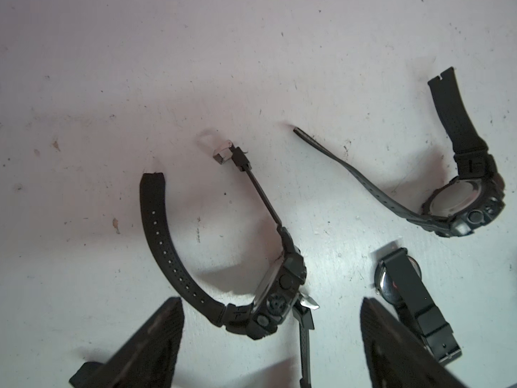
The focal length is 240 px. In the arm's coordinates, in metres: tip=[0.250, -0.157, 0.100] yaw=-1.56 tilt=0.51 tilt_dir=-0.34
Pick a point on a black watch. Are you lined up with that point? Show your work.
Black watch: pixel (279, 291)
Where the gripper would land: (247, 249)
Gap right in the image ≈ 0.013 m
Gap up in the image ≈ -0.011 m
Image right, in the arm's axes = (cos(yaw), sin(yaw)) = (cos(-1.56), sin(-1.56)) = (0.011, -1.000)
Image up, in the arm's axes = (-sin(yaw), cos(yaw)) = (1.000, 0.011)
Move = gap right × image right + gap up × image up = 0.013 × (0.011, -1.000) + (-0.011) × (1.000, 0.011) = (-0.011, -0.013) m
Goal = tip + move = (0.250, -0.157) + (-0.011, -0.013) = (0.239, -0.170) m
Distance to move = √((-0.011)² + (-0.013)²) = 0.017 m
Lined up (within 0.02 m)? 0.017 < 0.02, so yes
